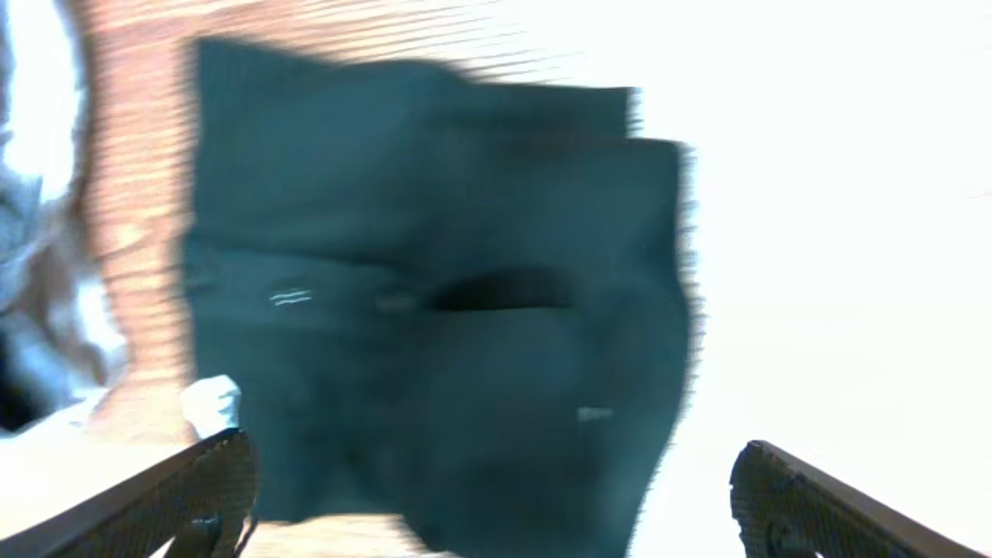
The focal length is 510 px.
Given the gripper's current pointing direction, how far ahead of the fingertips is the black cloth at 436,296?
14.0 cm
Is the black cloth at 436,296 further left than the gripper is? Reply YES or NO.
YES
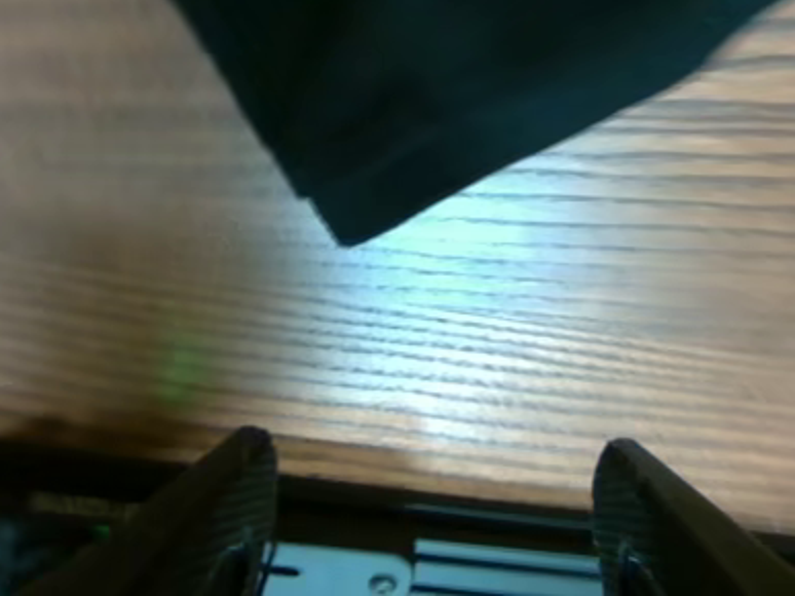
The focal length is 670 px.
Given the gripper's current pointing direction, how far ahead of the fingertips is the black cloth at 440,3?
7.9 cm
